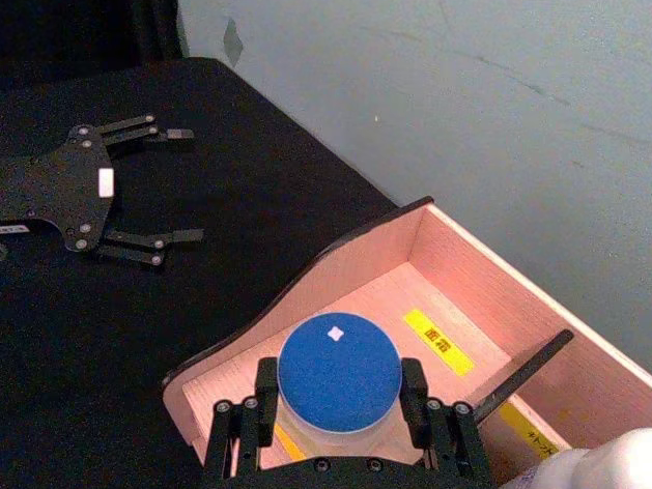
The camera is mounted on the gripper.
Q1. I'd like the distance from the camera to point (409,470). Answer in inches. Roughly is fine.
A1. About 4 in.

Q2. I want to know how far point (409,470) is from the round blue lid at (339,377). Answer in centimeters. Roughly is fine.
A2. About 6 cm.

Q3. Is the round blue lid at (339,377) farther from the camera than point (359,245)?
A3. No.

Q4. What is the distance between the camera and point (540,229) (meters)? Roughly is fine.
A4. About 0.34 m.

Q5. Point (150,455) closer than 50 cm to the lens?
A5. Yes.

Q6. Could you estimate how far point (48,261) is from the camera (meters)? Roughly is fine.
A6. About 0.37 m.

